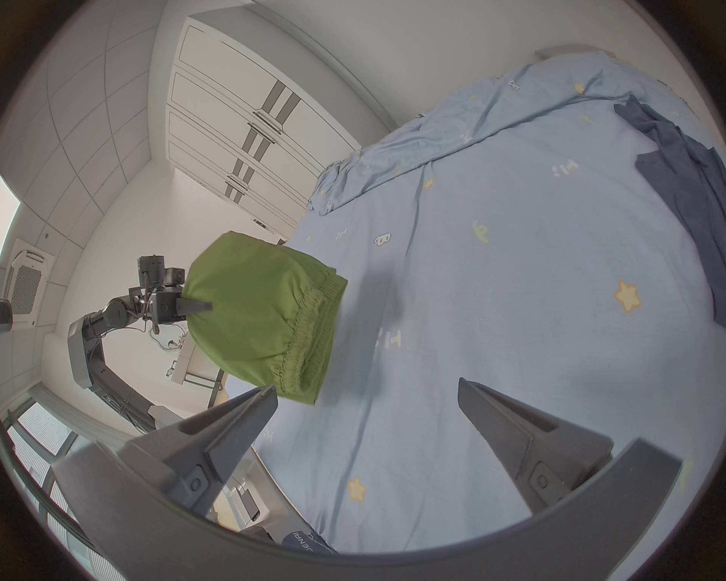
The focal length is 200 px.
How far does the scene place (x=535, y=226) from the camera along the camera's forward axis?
8.57 inches

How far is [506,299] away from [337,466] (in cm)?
35.4

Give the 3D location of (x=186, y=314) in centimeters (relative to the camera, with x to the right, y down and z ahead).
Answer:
(-26.5, 3.5, 23.3)

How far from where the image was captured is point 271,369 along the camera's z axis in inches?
10.28

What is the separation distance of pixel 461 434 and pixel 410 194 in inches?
20.19

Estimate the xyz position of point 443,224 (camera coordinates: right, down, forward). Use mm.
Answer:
(157, -127, 349)

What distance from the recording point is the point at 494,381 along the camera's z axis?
18.2cm

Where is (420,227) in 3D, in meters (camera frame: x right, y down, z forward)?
(0.123, -0.133, 0.389)

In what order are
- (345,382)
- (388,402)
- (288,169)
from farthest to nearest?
(288,169) > (345,382) > (388,402)

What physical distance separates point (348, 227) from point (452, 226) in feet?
1.233

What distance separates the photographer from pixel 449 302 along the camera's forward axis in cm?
27.0

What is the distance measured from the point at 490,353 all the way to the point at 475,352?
20 millimetres

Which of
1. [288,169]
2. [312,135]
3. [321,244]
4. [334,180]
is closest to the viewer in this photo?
[321,244]

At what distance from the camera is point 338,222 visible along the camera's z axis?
0.717m

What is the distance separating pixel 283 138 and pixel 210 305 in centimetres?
135.9

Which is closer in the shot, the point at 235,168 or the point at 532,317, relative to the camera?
the point at 532,317

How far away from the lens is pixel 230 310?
0.858 ft

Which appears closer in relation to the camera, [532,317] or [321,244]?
[532,317]

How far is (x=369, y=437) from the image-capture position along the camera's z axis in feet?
0.813

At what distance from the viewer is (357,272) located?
46.8 cm

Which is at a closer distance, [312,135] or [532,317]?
[532,317]

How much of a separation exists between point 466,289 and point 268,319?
294 millimetres

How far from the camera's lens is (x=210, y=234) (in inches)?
96.59
